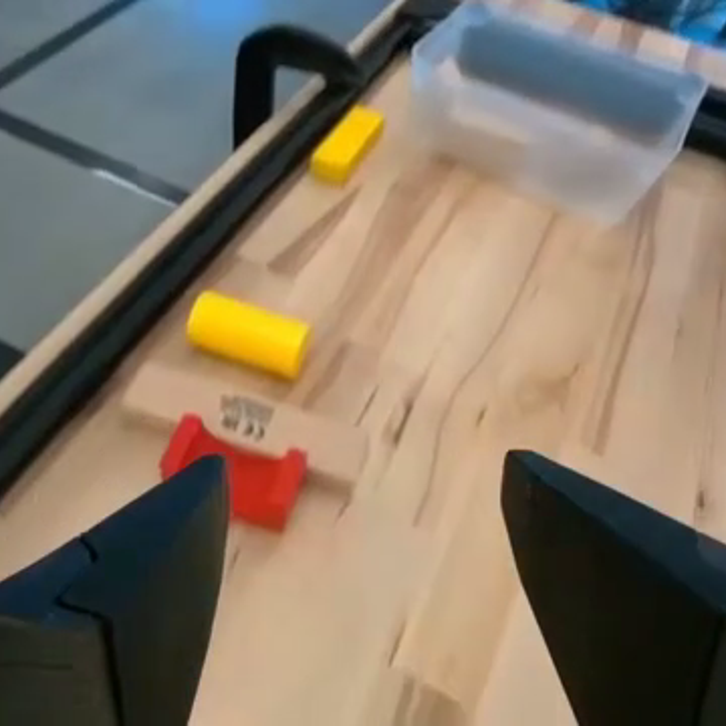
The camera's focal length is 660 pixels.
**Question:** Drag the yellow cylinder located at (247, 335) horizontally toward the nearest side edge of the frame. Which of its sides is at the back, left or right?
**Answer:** Right

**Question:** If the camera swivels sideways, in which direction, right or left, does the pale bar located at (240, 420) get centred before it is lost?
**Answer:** Left

